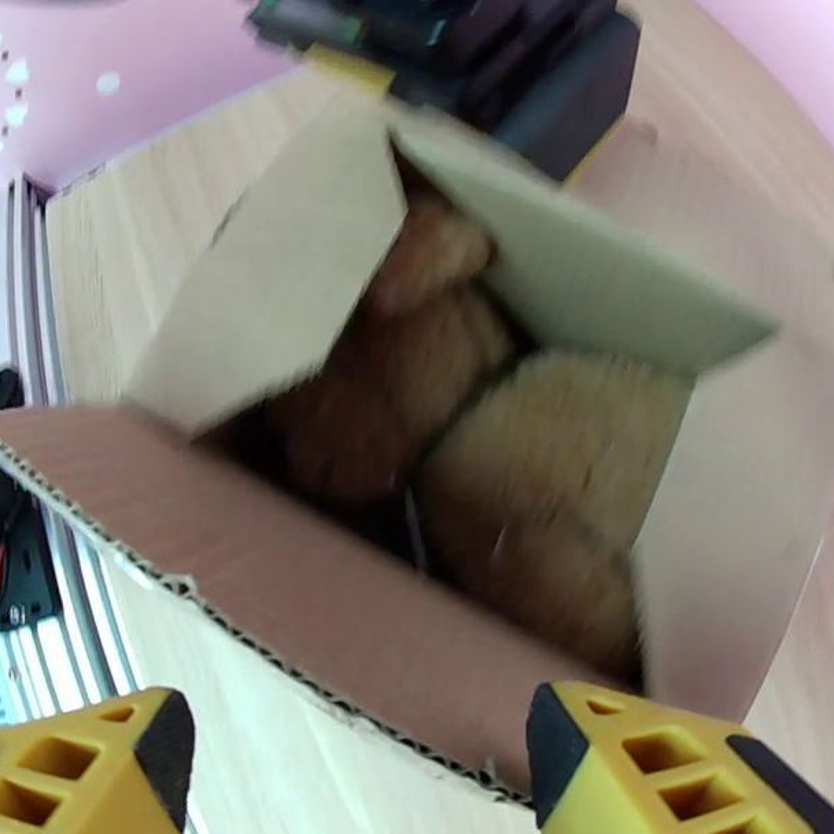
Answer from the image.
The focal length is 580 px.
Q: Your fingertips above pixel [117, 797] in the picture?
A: yes
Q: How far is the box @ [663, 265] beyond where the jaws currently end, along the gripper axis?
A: 112 mm
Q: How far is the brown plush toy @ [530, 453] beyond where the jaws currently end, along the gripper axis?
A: 128 mm
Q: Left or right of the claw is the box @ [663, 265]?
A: right
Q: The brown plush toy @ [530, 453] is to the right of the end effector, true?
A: yes
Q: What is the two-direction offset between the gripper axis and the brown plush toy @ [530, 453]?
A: right: 66 mm and down: 20 mm
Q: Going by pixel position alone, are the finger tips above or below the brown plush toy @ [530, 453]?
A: below
